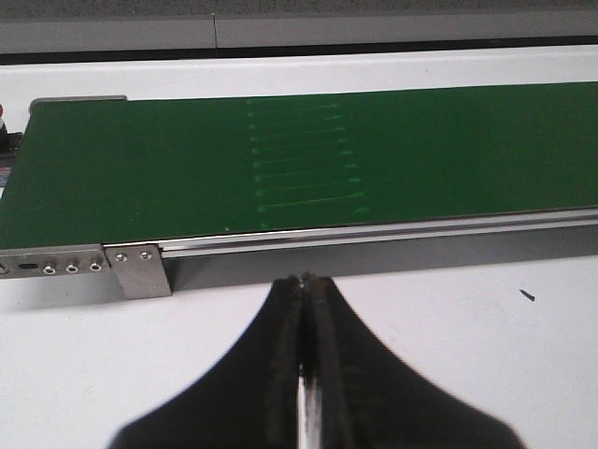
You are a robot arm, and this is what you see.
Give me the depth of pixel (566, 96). Pixel (566, 96) sits about 42.7 centimetres away.
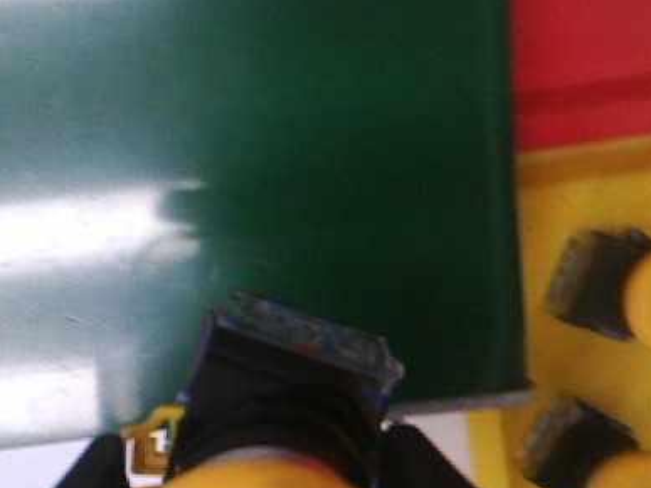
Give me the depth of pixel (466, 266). Pixel (466, 266) sits about 26.8 centimetres away.
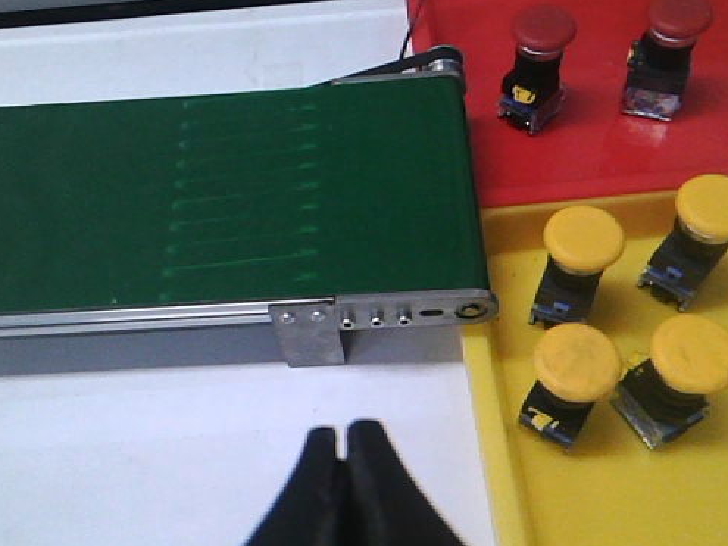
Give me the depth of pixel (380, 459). Pixel (380, 459) sits about 9.8 centimetres away.
